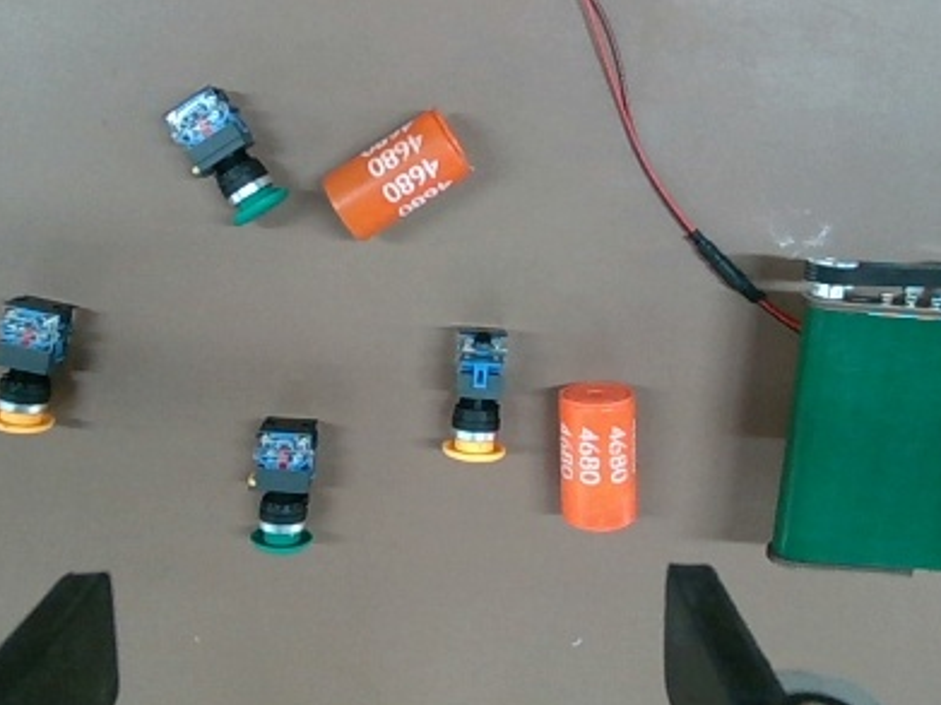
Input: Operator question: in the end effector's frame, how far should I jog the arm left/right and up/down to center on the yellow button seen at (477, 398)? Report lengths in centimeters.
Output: You'd move 2.3 centimetres right and 6.8 centimetres down.
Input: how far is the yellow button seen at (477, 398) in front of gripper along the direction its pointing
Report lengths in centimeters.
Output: Around 38.7 centimetres to go.
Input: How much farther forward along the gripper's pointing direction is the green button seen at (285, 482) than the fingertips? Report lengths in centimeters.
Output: 39.5 centimetres or so.
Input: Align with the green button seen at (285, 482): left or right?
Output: Left for the green button seen at (285, 482).
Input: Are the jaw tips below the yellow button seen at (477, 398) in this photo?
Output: Yes.
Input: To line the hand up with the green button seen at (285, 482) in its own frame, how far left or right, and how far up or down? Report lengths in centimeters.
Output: Go 9.4 centimetres left and 12.3 centimetres down.
